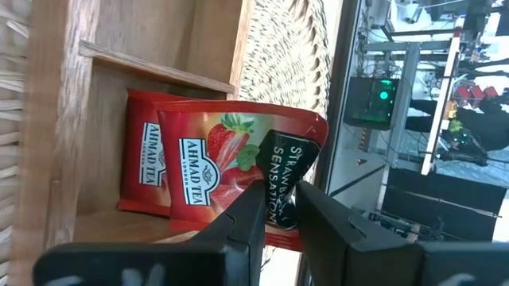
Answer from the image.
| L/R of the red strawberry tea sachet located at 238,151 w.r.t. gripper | Left |
